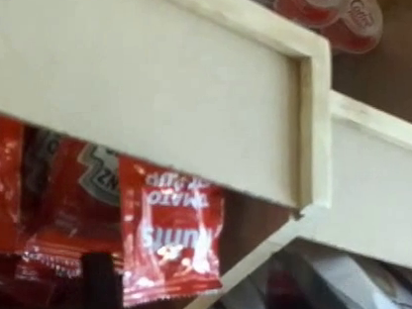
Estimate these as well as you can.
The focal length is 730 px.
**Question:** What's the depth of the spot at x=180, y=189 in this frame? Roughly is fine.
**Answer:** Maybe 0.19 m.

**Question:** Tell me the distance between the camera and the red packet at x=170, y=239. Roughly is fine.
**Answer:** I'd estimate 0.19 m.

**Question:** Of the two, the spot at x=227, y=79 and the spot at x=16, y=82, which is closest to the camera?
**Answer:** The spot at x=16, y=82, it seems.

